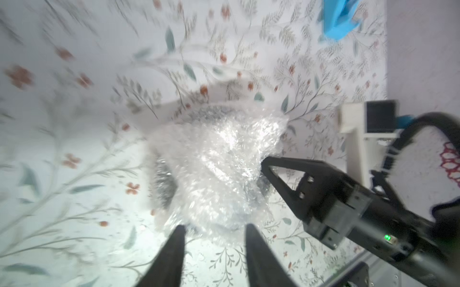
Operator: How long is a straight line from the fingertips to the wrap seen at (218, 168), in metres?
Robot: around 0.081 metres
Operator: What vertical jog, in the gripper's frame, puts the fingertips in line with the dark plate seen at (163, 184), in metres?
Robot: down 0.032 metres
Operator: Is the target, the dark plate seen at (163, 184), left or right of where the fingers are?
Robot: left
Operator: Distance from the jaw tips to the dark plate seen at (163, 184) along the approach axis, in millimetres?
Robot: around 77 millimetres
